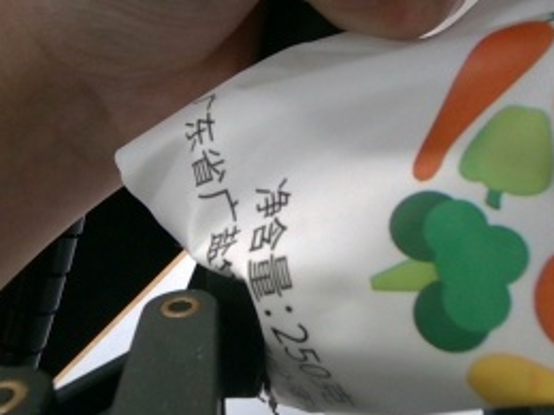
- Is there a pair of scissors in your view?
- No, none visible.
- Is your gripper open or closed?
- It looks at least partly open, though the packet hides some of it.
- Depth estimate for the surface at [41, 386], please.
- 65 millimetres.
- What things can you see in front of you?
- A printed white packet, a person's hand, and dark gripper parts.
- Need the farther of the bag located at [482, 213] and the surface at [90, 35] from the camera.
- The surface at [90, 35].
